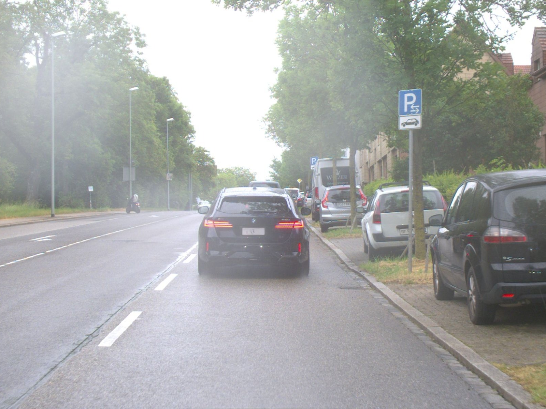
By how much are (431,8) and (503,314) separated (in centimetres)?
823

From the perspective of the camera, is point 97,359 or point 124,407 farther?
point 97,359

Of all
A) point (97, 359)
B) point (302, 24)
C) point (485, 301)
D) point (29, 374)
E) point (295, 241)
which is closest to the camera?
point (29, 374)

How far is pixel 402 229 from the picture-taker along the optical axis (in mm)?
22746

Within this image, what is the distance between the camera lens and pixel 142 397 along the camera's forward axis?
8580mm

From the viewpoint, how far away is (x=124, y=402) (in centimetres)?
839

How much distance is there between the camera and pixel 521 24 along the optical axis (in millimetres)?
21404

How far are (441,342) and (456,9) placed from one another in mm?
9559

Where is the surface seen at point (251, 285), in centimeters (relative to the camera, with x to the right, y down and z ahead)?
(-33, 126, 1826)

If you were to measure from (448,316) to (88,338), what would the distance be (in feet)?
14.9

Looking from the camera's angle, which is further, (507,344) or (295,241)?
(295,241)

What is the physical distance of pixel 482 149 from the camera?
164 ft

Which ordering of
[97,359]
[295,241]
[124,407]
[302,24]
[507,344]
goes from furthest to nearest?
[302,24] → [295,241] → [507,344] → [97,359] → [124,407]

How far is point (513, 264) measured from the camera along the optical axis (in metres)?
11.8

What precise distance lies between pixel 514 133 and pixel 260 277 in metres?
27.4

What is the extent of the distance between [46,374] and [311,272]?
962cm

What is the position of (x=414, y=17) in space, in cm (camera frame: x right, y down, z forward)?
(235, -308, 1939)

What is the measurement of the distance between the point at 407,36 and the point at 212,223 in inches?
178

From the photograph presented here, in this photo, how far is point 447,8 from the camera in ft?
62.2

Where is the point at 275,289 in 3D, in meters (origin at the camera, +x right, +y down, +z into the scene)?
(0.04, 1.31, 18.13)

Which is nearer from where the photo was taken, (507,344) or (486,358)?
(486,358)

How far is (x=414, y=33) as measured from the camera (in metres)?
19.4

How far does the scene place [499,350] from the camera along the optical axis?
430 inches
